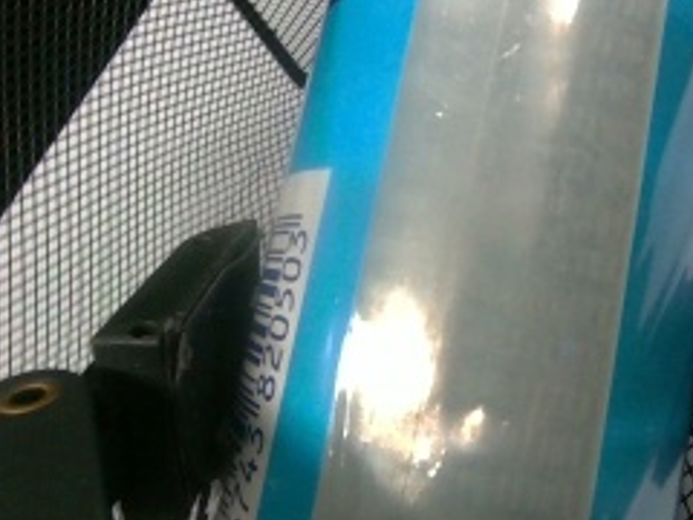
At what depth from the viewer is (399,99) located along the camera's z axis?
6.8 centimetres

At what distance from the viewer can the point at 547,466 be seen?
6.3 centimetres

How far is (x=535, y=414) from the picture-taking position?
0.205 ft

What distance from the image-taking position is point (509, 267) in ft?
0.208

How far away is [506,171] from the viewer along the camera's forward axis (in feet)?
0.212

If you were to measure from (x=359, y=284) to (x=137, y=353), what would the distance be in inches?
1.00

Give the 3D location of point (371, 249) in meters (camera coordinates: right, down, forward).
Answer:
(0.003, -0.001, 0.067)

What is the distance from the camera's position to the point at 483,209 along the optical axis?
6.5 cm

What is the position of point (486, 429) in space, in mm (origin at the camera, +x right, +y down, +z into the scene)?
(14, 17, 63)

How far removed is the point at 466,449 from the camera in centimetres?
6.3

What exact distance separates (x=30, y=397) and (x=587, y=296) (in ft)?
0.201

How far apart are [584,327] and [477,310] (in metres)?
0.011

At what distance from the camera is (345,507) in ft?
0.219

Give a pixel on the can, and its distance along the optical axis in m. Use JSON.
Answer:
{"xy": [509, 226], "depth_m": 0.064}

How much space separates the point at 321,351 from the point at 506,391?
0.020 m
